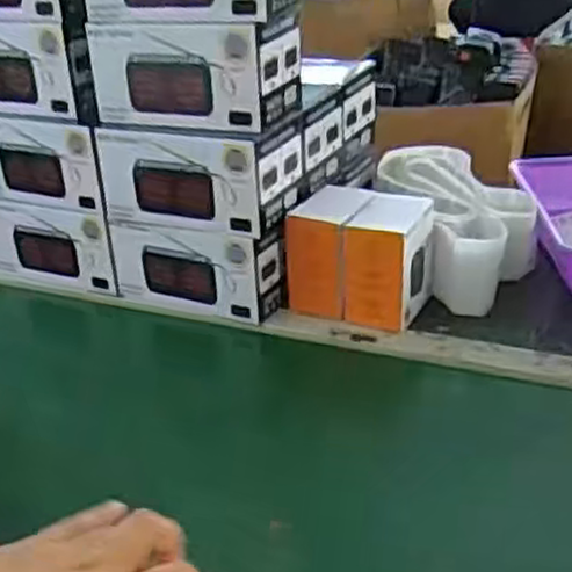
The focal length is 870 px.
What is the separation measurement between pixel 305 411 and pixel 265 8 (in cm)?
42.3

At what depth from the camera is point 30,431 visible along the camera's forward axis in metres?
1.122

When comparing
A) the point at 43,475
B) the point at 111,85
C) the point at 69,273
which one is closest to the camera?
the point at 111,85

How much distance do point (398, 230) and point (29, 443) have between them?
58.7cm

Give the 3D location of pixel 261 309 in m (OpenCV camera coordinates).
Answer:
(-0.026, 0.025, 0.918)

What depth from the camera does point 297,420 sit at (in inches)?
38.13

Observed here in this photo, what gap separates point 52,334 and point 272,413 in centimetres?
31.0

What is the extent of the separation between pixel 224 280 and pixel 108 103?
217 mm

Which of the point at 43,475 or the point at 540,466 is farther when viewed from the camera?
the point at 43,475

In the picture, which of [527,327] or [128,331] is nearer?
[527,327]

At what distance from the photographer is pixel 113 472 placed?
1084 mm

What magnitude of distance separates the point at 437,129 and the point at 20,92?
3.526ft

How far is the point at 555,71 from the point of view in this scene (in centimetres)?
223.4

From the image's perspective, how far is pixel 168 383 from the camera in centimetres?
101.9

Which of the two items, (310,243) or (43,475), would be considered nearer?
(310,243)

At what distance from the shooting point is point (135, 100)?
887mm

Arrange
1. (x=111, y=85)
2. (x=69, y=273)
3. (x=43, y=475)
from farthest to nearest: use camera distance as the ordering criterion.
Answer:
1. (x=43, y=475)
2. (x=69, y=273)
3. (x=111, y=85)

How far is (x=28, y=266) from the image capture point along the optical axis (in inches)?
40.76

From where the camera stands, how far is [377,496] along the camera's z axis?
96.8 centimetres

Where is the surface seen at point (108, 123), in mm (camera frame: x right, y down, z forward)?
(-184, -168, 900)

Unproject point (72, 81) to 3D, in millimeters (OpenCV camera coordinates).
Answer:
(-224, -213, 909)

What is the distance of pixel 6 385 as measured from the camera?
1117 millimetres

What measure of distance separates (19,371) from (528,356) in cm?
64.0
